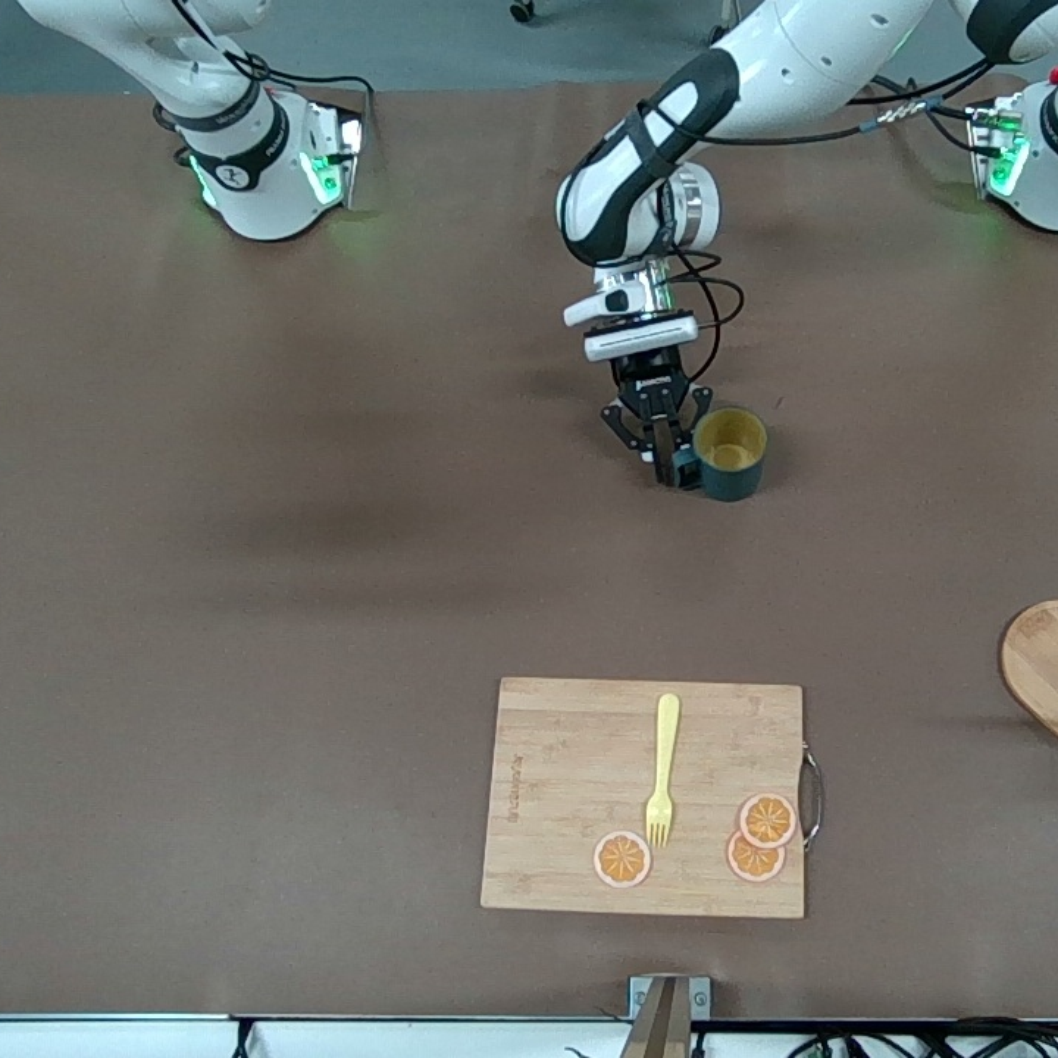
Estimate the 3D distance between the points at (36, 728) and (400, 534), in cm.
44.5
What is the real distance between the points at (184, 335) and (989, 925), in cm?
117.6
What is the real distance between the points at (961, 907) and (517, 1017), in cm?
46.1
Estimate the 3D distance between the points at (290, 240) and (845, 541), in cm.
83.1
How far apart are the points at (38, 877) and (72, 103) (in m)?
1.06
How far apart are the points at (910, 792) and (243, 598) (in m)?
0.78
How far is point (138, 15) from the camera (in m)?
0.97
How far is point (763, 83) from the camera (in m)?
0.81
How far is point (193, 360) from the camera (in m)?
1.23
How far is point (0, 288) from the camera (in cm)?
127.5
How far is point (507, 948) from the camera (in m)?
0.98
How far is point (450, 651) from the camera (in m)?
1.09
